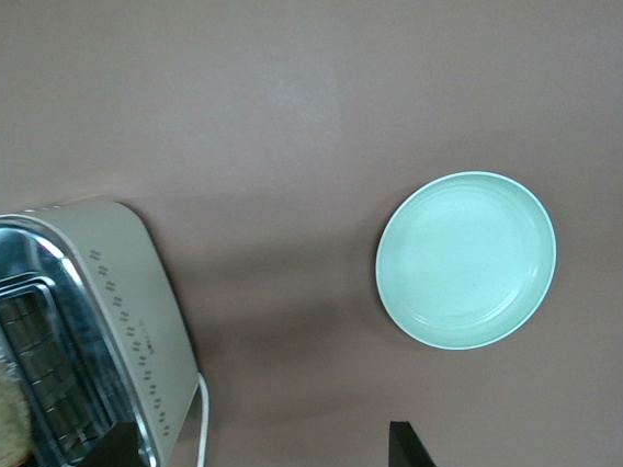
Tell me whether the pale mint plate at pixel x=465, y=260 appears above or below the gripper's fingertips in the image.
above

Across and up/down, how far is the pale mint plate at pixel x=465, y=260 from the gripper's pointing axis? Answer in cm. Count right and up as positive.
(20.6, 4.3)

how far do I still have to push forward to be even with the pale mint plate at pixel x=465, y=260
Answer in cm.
31.9

